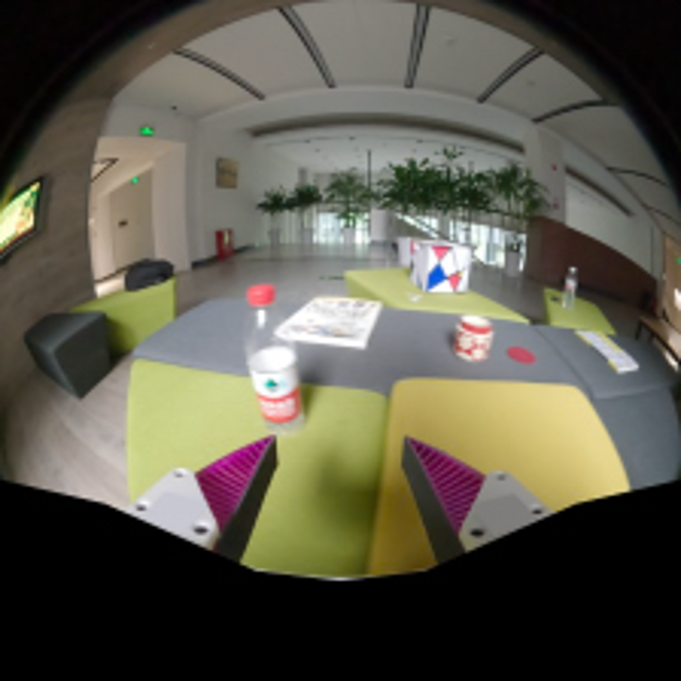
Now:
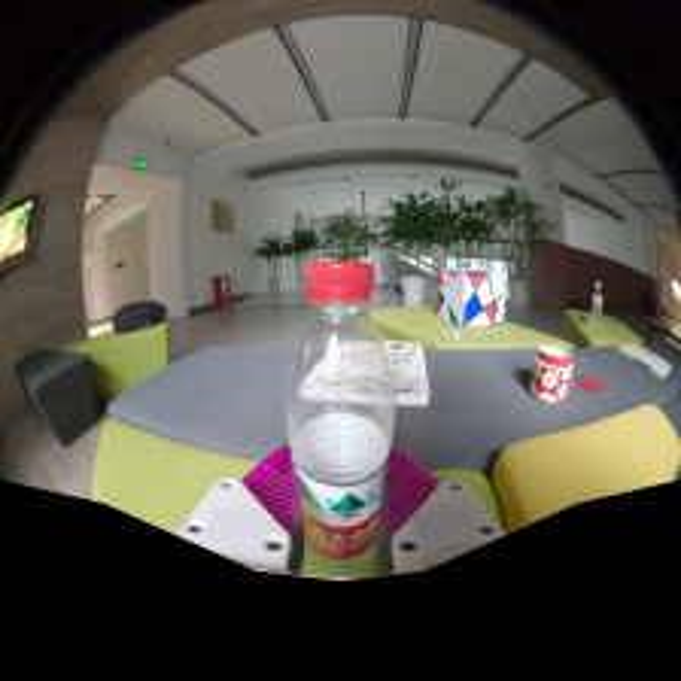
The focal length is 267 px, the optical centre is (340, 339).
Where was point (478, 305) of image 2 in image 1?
[442, 274]
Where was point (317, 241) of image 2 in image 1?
[320, 197]
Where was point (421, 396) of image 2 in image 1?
[360, 341]
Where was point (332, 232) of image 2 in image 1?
[335, 189]
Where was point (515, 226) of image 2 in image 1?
[515, 200]
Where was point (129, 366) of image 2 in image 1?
[140, 319]
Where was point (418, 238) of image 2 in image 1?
[415, 202]
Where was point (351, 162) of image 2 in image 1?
[357, 124]
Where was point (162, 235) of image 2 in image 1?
[167, 194]
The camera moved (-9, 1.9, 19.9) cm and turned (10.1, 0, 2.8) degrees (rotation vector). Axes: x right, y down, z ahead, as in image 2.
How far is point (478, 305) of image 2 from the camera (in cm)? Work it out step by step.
In image 1: (442, 274)
Lens distortion: too large to triangulate
Depth ≈ 88.5 cm
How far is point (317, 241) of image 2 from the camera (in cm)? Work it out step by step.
In image 1: (320, 197)
Lens distortion: too large to triangulate
Depth ≈ 602.3 cm
